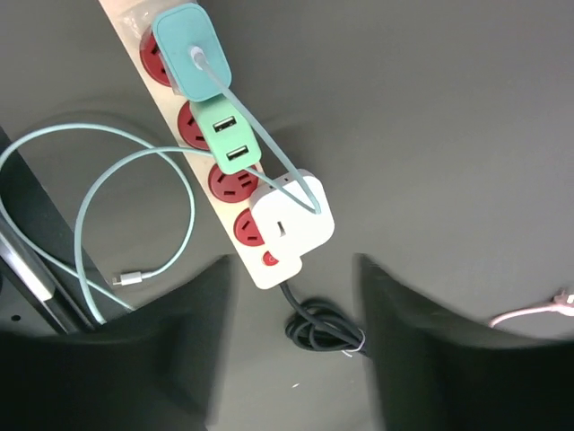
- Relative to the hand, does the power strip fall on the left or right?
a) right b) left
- b
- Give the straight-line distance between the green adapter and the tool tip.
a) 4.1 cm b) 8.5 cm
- b
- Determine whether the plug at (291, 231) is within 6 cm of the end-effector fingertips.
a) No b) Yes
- a
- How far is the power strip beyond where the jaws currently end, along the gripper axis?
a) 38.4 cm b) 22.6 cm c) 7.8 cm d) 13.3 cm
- c
